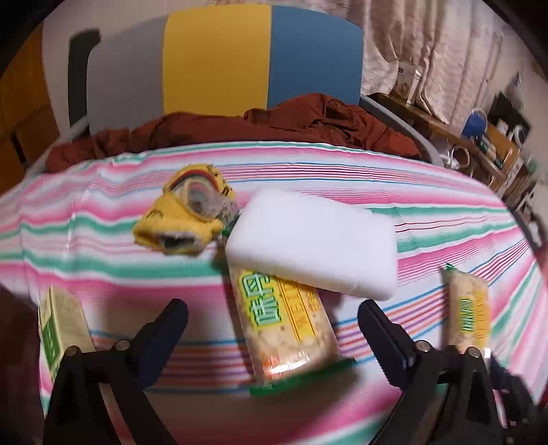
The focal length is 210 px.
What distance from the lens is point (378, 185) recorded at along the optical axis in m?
0.230

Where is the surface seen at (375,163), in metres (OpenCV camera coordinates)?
(0.151, -0.111, 0.266)

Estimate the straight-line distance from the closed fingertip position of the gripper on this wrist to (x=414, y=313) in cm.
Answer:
11.7

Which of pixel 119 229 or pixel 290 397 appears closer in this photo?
pixel 290 397

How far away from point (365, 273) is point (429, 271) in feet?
0.382

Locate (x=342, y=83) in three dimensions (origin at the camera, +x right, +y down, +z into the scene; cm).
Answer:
(27.0, -59.9, 61.3)

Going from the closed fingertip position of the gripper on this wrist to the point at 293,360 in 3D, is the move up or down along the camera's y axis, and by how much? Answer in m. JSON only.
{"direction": "down", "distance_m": 0.028}

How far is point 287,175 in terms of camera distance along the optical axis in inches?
8.62

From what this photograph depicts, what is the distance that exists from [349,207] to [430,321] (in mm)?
120

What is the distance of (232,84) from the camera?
56.6 cm

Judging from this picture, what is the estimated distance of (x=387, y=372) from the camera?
6.7 cm

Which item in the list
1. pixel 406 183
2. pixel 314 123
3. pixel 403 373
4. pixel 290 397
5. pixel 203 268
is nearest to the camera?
pixel 403 373

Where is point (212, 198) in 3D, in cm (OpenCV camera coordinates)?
(-3.7, -2.5, 12.5)

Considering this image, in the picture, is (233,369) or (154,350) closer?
(154,350)

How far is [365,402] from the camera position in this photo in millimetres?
93

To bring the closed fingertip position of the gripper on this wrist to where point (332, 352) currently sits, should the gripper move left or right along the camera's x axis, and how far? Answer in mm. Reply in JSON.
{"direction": "right", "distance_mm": 34}

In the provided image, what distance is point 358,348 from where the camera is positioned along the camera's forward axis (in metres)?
0.117

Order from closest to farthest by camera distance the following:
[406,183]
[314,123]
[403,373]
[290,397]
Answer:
[403,373]
[290,397]
[406,183]
[314,123]

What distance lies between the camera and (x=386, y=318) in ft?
0.273

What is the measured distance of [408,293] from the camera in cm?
14.5

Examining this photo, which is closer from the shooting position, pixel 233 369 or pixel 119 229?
pixel 233 369

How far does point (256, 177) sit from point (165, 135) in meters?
0.161

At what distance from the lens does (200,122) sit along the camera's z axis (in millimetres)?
254

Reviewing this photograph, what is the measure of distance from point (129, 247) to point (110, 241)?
0.025 metres

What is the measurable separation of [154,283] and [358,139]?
1.604 feet

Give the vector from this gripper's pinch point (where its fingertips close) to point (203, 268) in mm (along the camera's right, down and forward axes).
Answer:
(-48, -14, 12)

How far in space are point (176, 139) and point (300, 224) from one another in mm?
238
